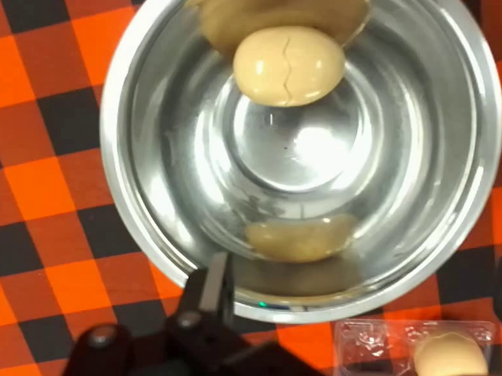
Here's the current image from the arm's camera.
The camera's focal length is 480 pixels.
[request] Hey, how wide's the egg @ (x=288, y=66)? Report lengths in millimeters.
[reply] Around 44mm across.
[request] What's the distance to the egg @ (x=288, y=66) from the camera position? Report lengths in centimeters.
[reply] Approximately 26.1cm.
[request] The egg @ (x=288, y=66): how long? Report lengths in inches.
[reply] Around 2.5in long.
